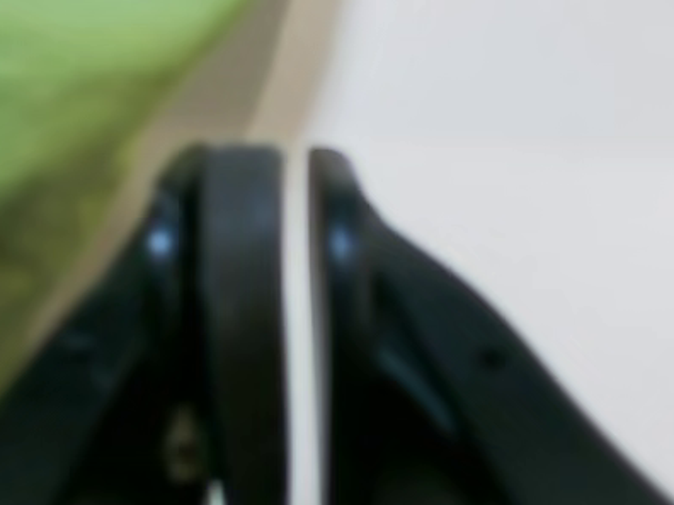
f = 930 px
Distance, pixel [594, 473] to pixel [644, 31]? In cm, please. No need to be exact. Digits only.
14
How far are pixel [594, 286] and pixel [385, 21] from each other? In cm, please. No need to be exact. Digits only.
6
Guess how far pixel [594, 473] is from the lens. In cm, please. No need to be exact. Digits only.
7
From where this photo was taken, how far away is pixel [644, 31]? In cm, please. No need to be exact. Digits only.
19
